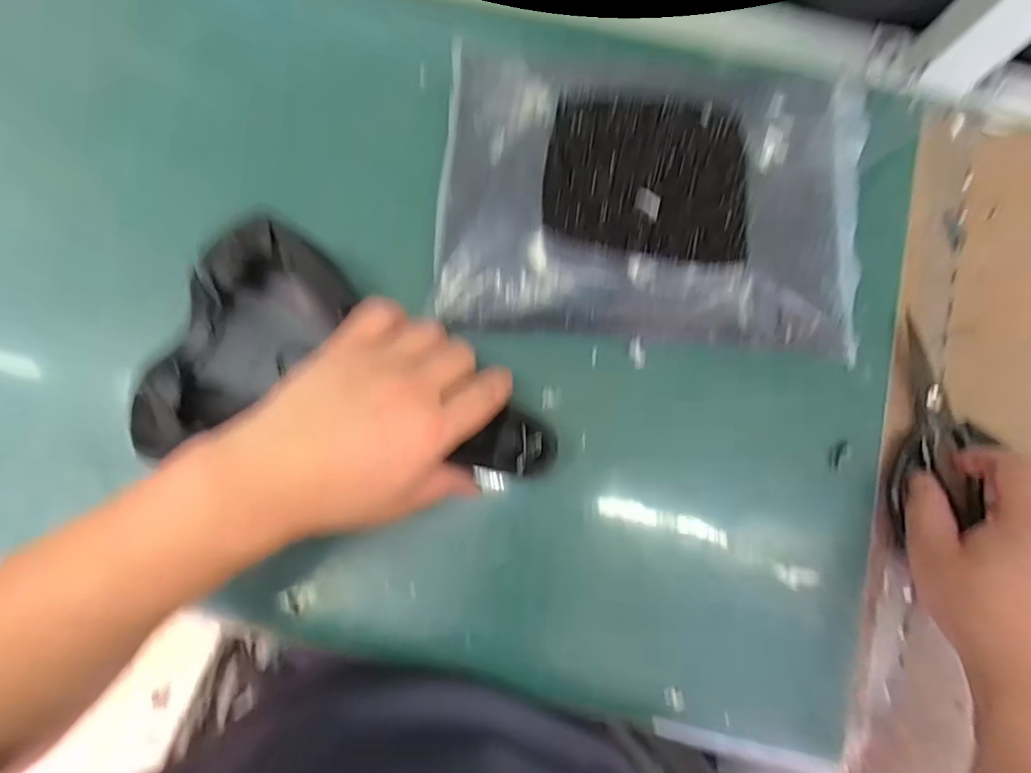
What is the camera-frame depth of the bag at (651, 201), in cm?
37.0
